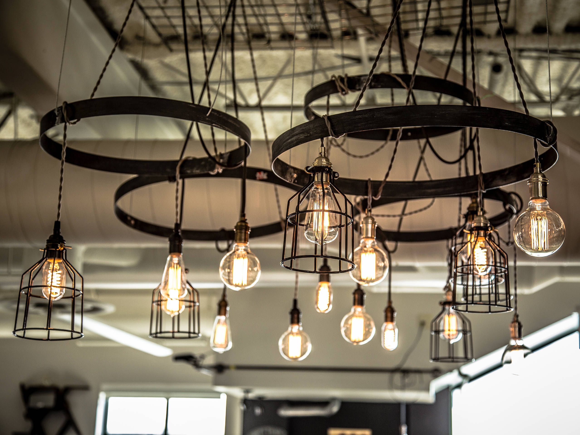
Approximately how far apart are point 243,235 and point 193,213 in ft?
5.84

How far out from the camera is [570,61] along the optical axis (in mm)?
4666

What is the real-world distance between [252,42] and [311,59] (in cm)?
48

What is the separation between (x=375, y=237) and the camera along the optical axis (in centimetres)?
281

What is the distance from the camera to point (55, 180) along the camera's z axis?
4011mm

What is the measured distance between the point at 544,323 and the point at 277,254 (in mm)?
3700

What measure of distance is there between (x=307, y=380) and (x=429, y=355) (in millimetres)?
1461

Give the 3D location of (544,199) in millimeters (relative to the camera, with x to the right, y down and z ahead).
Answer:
(652, -45, 1669)

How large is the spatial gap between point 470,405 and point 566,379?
1.42m

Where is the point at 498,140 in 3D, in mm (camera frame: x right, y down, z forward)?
(1187, -440, 3723)

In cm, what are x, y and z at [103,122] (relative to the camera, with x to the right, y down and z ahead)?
(-137, -70, 484)

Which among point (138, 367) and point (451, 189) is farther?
point (138, 367)

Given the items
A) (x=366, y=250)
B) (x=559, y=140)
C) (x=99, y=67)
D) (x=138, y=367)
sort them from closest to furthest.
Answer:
1. (x=366, y=250)
2. (x=559, y=140)
3. (x=99, y=67)
4. (x=138, y=367)

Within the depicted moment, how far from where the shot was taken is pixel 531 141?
12.0 ft

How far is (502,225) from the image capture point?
3.27 meters

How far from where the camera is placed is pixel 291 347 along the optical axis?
2.90m

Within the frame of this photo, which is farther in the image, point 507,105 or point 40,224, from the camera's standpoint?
point 40,224

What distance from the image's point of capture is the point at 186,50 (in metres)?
2.27

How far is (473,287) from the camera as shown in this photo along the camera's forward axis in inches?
85.2

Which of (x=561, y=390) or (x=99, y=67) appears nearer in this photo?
(x=99, y=67)

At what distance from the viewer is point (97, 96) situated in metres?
4.65

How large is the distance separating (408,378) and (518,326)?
473 centimetres

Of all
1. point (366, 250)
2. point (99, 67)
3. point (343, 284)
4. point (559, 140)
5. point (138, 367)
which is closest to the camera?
point (366, 250)
